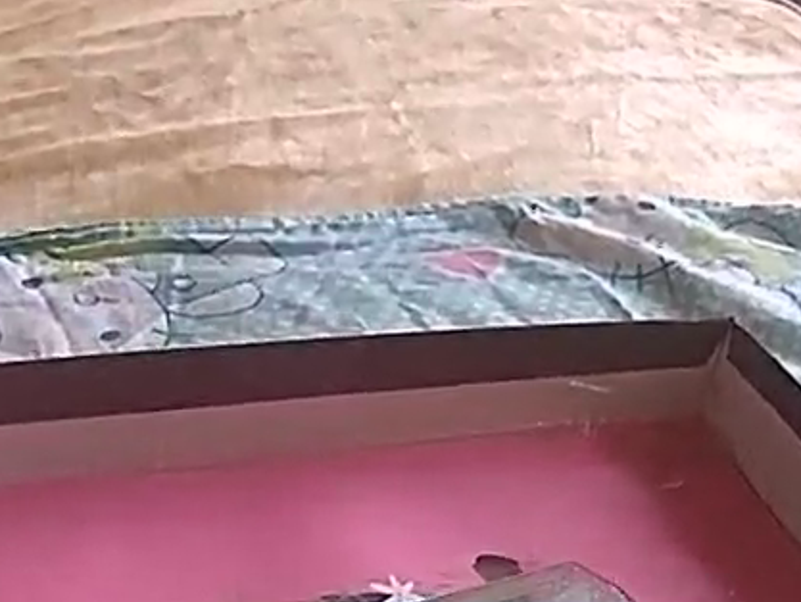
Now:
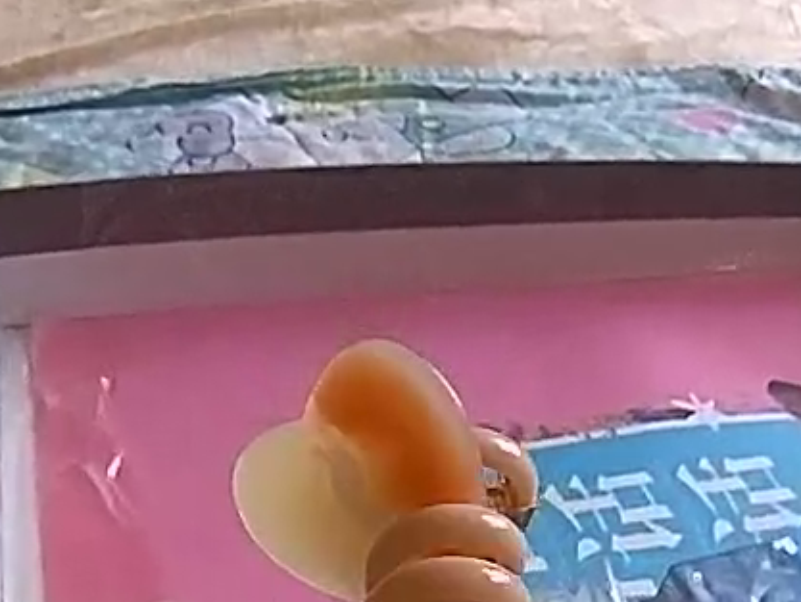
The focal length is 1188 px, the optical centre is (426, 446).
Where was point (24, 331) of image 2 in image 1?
out of view
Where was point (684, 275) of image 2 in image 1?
[409, 443]
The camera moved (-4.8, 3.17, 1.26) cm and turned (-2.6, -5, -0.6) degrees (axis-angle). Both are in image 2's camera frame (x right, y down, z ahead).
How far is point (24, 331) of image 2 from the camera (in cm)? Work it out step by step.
In image 1: out of view, so can't triangulate
Depth by eye ≈ 27.5 cm
